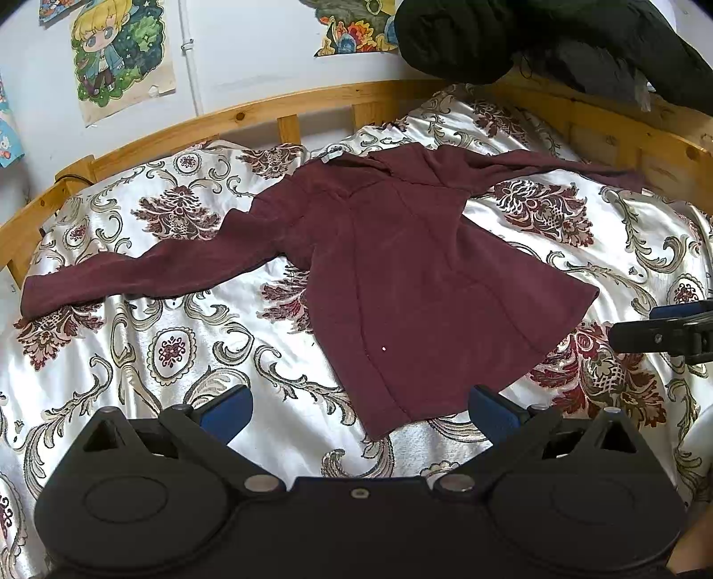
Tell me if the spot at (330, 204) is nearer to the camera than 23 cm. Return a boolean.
false

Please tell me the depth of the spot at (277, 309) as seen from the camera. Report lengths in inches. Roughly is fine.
roughly 15 in

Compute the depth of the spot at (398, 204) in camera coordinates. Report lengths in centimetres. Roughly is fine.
roughly 51 cm

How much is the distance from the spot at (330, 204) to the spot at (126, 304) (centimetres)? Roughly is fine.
roughly 35 cm

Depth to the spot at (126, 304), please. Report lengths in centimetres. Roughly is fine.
roughly 34 cm

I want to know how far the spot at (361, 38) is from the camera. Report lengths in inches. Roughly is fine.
roughly 26 in

